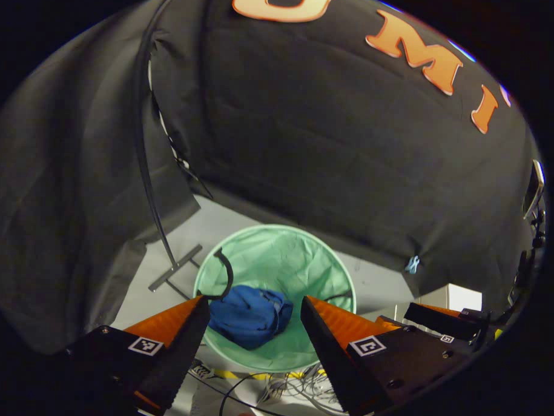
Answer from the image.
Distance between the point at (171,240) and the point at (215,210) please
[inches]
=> 6.6 in.
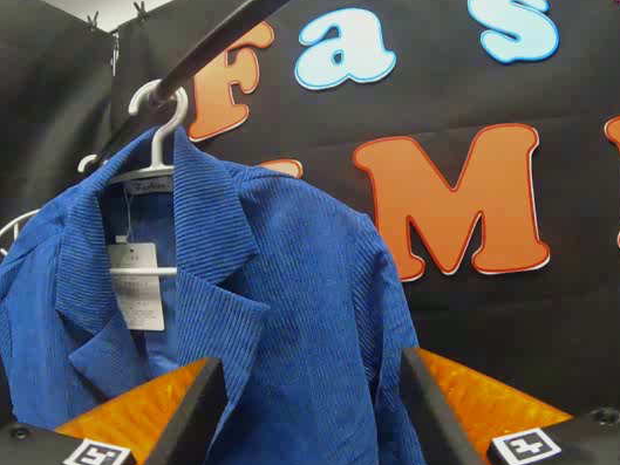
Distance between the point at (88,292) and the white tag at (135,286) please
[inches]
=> 2.0 in.
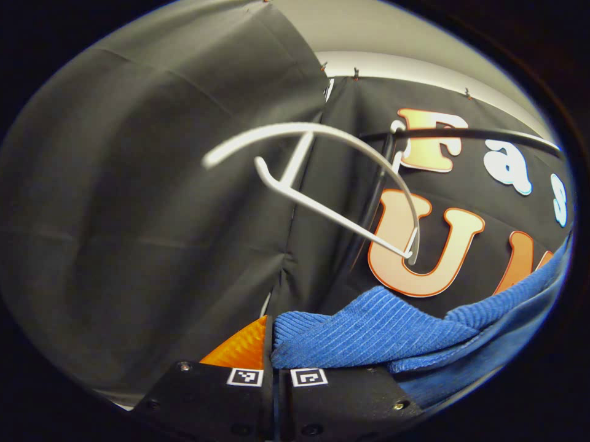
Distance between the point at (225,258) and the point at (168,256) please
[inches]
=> 6.3 in.
